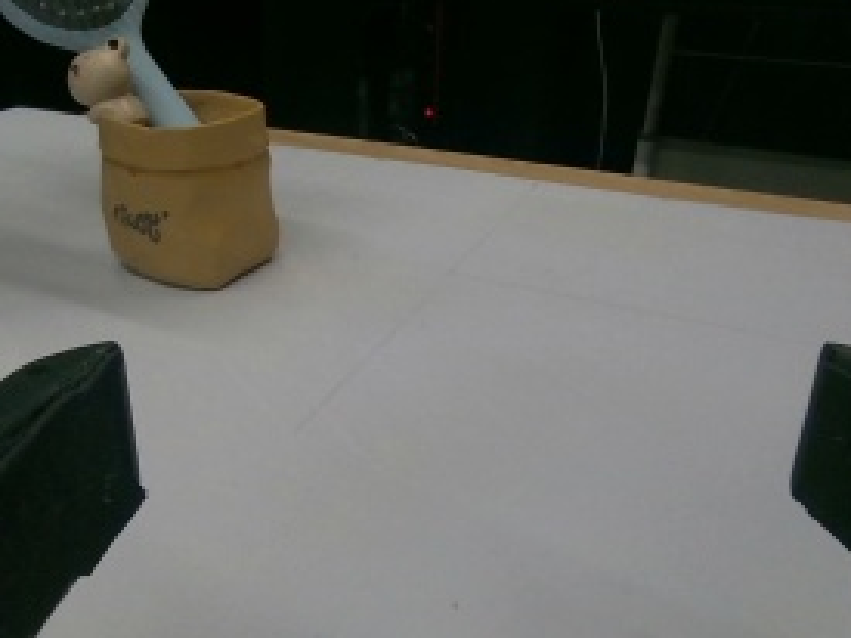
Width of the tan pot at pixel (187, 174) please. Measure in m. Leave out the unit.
0.076
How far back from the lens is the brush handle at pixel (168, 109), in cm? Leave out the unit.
30.1
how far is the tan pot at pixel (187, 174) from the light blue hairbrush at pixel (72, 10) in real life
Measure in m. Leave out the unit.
0.105
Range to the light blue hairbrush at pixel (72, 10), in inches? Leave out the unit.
12.0
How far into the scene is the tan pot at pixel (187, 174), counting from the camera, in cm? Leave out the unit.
28.2
